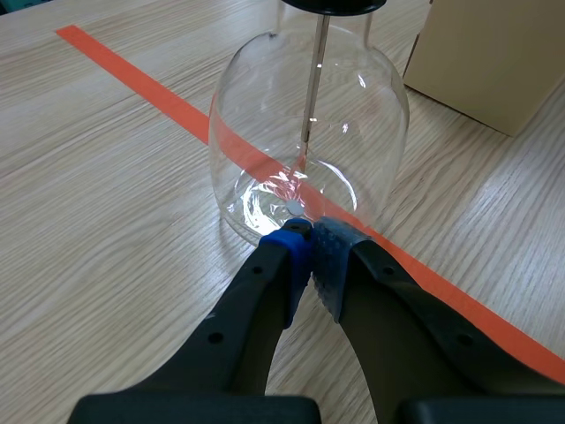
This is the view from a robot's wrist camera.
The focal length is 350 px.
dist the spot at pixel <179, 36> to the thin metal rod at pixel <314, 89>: 25 cm.
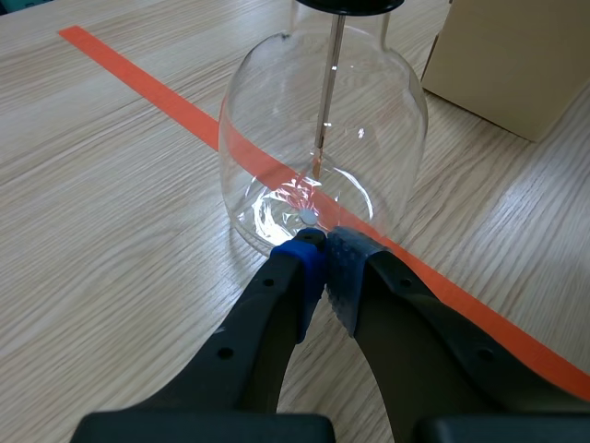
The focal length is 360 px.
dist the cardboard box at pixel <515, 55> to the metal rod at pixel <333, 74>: 18 cm.
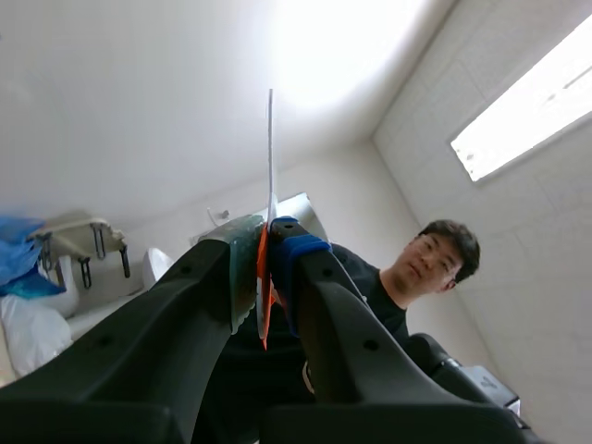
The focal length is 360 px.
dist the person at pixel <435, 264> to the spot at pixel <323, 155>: 174 cm.
